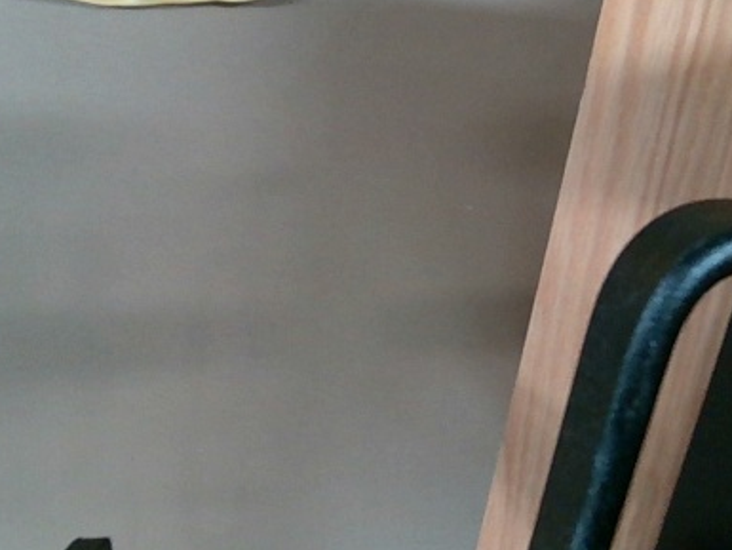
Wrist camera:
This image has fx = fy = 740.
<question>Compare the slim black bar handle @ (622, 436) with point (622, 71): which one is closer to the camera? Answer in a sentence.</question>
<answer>In this photo, of the slim black bar handle @ (622, 436) and point (622, 71), the one closer to the camera is the slim black bar handle @ (622, 436).</answer>
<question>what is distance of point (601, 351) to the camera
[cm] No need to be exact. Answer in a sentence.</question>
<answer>Point (601, 351) has a depth from the camera of 10 cm.</answer>
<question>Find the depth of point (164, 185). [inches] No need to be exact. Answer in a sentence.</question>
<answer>The depth of point (164, 185) is 13 in.</answer>
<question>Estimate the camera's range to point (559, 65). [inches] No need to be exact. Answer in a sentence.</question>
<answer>The distance between the lens and point (559, 65) is 14 in.</answer>
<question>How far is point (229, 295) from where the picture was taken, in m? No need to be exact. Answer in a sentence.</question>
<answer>The depth of point (229, 295) is 0.37 m.</answer>
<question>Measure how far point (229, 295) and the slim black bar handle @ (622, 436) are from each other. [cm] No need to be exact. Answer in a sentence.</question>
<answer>The distance of point (229, 295) from the slim black bar handle @ (622, 436) is about 29 cm.</answer>
